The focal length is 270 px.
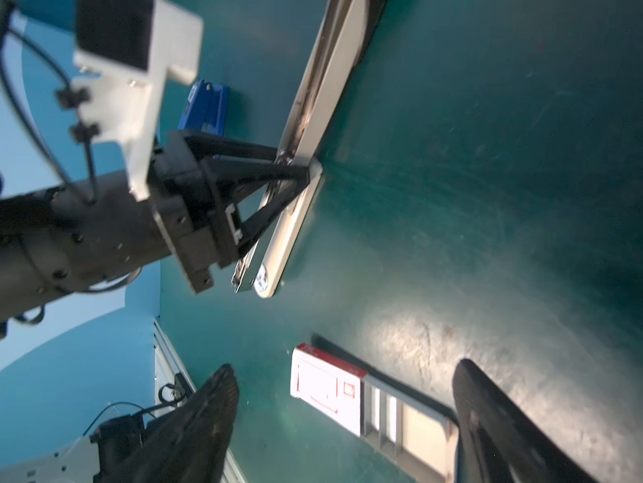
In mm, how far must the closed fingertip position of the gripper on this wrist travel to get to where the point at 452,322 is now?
86

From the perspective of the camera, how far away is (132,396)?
2.463 feet

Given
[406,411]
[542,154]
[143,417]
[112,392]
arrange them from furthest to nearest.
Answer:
[112,392], [143,417], [406,411], [542,154]

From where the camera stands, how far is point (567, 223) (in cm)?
10.8

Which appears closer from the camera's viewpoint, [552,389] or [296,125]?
[552,389]

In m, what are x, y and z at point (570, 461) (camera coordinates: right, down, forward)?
(0.053, 0.044, 0.057)

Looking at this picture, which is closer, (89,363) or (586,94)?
(586,94)

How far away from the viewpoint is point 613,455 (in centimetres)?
10.6

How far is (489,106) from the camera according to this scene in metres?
0.12

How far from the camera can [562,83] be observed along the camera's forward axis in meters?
0.10

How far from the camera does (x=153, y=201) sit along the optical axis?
151 mm

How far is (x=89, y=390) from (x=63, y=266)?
0.73 m

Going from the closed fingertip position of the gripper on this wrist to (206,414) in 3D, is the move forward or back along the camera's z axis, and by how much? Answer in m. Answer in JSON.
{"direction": "back", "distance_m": 0.017}

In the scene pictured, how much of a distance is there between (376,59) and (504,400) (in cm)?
18.5

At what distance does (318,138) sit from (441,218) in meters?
0.10

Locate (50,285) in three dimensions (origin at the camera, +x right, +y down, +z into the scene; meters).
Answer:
(-0.148, 0.022, 0.161)

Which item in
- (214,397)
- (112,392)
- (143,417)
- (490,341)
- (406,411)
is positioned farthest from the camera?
(112,392)

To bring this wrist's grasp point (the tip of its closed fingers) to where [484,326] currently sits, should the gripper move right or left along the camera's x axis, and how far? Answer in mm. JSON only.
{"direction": "right", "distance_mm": 79}

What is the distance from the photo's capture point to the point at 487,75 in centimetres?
12.5

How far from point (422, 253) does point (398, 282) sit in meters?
0.03

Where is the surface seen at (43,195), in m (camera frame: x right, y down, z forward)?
(-0.141, -0.023, 0.147)

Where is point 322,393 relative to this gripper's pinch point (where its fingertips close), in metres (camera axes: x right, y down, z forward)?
(-0.004, 0.065, 0.120)

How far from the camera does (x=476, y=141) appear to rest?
0.432ft

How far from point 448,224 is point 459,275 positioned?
0.03m

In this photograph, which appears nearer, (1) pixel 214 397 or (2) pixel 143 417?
(1) pixel 214 397

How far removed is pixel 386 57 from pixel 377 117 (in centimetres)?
3.5

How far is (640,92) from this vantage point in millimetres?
88
